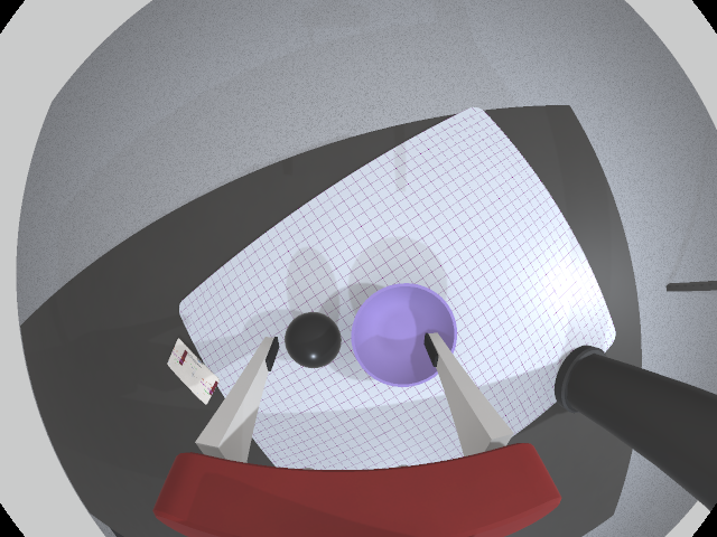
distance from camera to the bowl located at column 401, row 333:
0.272 meters
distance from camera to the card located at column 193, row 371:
0.297 meters
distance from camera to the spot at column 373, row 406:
0.273 meters
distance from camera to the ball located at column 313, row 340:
0.229 meters
